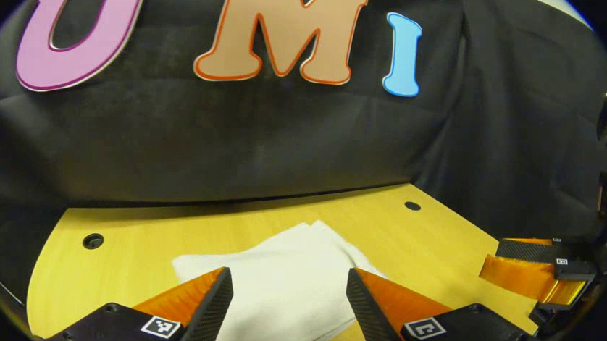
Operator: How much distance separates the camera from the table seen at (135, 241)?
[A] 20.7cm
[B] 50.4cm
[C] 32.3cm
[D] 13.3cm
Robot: [C]
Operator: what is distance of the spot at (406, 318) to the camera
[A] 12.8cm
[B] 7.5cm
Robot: [B]
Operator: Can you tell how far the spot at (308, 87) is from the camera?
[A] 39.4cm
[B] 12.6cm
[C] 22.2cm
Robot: [A]
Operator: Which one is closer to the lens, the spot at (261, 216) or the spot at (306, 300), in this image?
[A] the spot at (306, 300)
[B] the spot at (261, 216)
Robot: [A]
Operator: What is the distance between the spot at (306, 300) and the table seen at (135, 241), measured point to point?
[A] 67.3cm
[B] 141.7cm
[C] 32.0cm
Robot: [C]
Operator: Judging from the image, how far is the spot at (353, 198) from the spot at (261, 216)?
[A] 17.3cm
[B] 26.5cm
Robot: [B]
